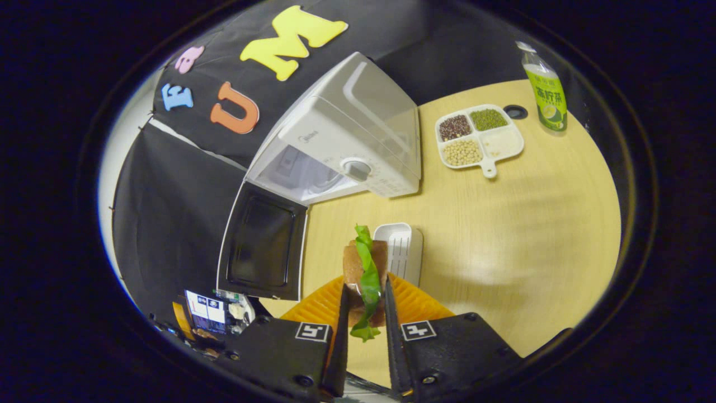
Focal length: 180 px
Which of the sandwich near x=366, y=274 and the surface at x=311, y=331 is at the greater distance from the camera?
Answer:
In this photo, of the sandwich near x=366, y=274 and the surface at x=311, y=331, the more distant one is the sandwich near x=366, y=274.
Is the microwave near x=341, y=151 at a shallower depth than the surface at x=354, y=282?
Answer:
No.
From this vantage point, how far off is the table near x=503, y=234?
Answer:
In this image, the depth of the table near x=503, y=234 is roughly 182 millimetres.
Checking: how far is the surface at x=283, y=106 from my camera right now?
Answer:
The surface at x=283, y=106 appears at a camera distance of 581 millimetres.
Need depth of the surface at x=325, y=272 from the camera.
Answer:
The surface at x=325, y=272 appears at a camera distance of 409 millimetres.
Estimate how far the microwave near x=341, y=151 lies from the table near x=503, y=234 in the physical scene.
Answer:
The real-world distance between the table near x=503, y=234 and the microwave near x=341, y=151 is approximately 256 millimetres.
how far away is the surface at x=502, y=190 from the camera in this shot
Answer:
The depth of the surface at x=502, y=190 is 203 millimetres.
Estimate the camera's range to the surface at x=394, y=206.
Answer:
Along the camera's viewing axis, the surface at x=394, y=206 is 347 millimetres out.
